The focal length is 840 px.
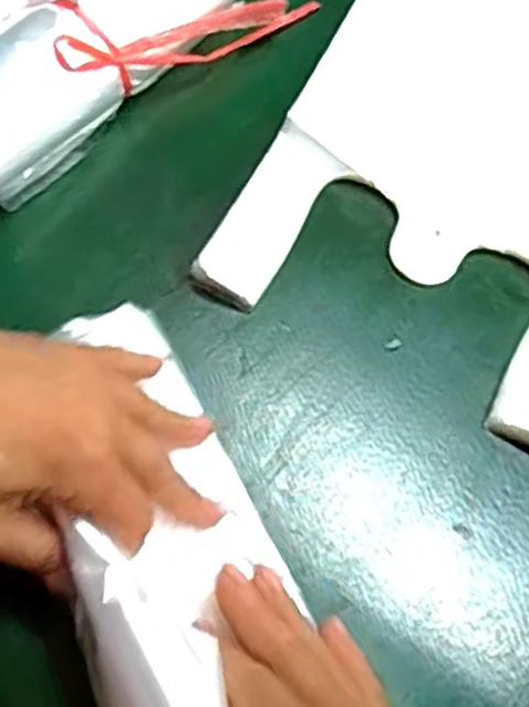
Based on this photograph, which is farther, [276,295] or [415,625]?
[276,295]

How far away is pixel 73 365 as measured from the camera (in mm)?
313

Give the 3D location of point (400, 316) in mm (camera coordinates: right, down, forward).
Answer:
(69, -19, 426)

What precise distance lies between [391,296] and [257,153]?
0.351 feet

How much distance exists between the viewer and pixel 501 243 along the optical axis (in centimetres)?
44.3

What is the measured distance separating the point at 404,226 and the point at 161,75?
0.163 m

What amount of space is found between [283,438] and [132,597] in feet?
0.411

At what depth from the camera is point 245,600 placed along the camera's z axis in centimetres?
33.3

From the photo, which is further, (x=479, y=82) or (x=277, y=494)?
(x=479, y=82)

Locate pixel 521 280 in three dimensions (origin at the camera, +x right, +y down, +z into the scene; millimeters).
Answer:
(135, -38, 439)

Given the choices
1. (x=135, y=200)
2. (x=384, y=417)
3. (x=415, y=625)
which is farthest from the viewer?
(x=135, y=200)

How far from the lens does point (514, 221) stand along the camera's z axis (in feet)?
1.470

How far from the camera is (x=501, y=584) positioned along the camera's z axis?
0.373 m

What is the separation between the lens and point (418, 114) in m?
0.468

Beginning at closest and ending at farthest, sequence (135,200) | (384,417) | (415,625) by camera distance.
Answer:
(415,625), (384,417), (135,200)

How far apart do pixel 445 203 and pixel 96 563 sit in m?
0.268

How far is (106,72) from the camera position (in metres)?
0.421

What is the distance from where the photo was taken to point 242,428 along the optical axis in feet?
1.293

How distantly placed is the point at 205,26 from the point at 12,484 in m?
0.289

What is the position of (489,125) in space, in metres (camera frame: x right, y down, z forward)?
(0.127, -0.129, 0.468)

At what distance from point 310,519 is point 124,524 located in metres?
0.105

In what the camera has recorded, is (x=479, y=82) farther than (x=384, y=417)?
Yes

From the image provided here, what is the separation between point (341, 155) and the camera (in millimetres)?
453
